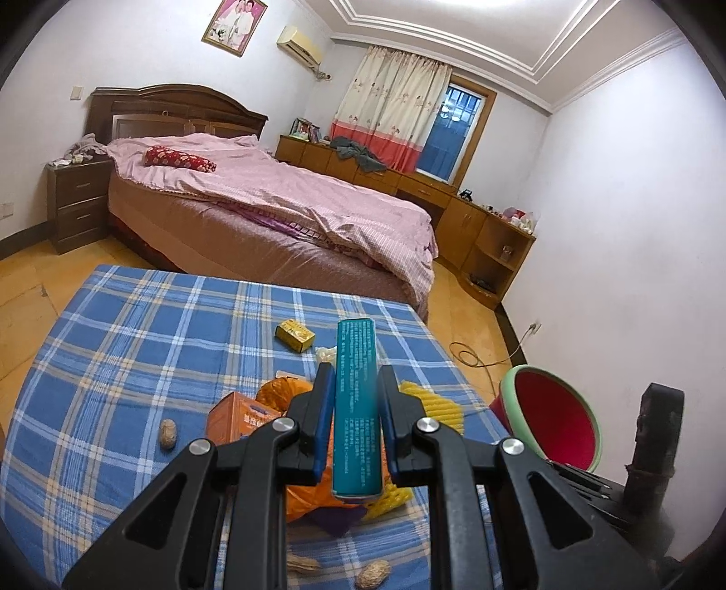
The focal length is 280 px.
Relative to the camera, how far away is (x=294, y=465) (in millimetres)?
64

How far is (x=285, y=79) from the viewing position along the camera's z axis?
8.109 feet

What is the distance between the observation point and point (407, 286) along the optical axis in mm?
877

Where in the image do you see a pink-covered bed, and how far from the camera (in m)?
[272, 204], 0.978 m

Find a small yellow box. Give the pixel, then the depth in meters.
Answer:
(295, 335), 0.322 meters

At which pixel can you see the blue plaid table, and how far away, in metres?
(136, 345), 0.225 metres

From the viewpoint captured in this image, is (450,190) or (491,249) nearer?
(491,249)

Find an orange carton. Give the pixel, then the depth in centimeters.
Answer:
[236, 415], 16.2 centimeters

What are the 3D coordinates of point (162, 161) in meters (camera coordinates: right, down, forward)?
(-1.076, -0.756, 1.098)

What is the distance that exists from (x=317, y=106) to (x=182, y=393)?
4.074 metres

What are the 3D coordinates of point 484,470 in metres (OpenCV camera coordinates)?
(0.035, 0.047, 0.061)

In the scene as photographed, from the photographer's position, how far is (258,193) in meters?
1.039

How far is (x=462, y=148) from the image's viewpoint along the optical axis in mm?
3031

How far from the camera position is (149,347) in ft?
0.763

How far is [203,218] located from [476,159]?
3224 mm

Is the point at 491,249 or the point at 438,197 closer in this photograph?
the point at 491,249

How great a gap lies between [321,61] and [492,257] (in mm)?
3267

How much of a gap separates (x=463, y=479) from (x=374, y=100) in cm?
388.1

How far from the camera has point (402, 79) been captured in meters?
2.699

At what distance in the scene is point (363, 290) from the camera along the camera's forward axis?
90.9 cm

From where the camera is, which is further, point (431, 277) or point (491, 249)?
point (491, 249)

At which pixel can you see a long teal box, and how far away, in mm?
[356,409], 98 mm
